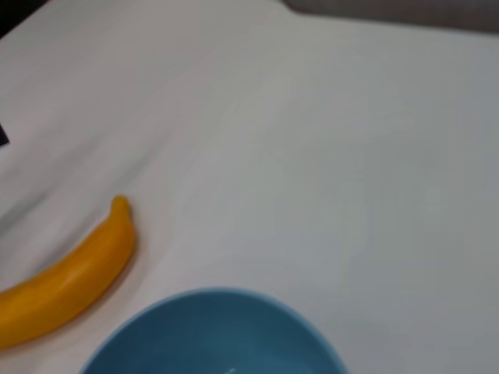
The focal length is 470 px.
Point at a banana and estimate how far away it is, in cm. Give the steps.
Pixel: (42, 303)
Edge pixels: (55, 264), (89, 304)
Apparent size = sqrt((89 - 55)^2 + (304 - 264)^2) = 52 px
Real size ≈ 3.9 cm
Distance = focal length * real size / apparent size = 470 * 3.9 / 52 = 35.2 cm
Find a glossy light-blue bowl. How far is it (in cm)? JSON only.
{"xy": [214, 330], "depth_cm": 27.5}
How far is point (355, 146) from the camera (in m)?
0.391
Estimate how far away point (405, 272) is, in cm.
30.8
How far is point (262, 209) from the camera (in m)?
0.373
